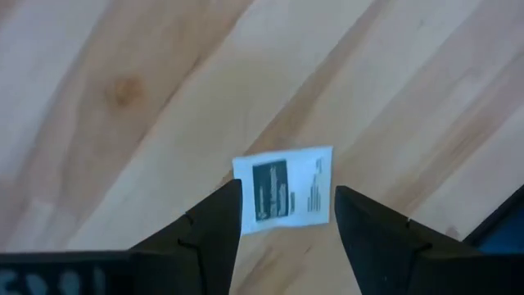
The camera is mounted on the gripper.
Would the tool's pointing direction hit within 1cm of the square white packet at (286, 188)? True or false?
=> False
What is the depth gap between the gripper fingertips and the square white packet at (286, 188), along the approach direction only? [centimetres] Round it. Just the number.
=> 4
